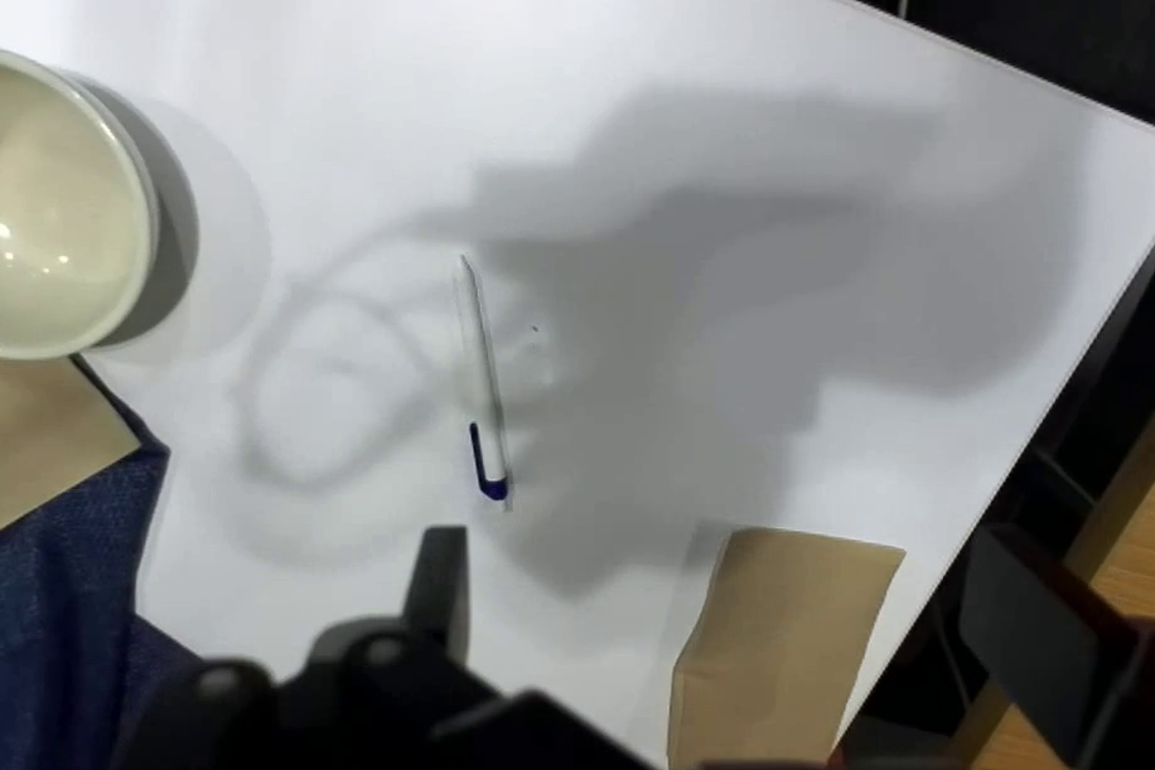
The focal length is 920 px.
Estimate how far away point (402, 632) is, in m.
0.120
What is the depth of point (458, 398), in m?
0.491
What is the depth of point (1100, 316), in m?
0.474
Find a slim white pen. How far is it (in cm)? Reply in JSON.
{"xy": [486, 430], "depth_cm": 49.5}
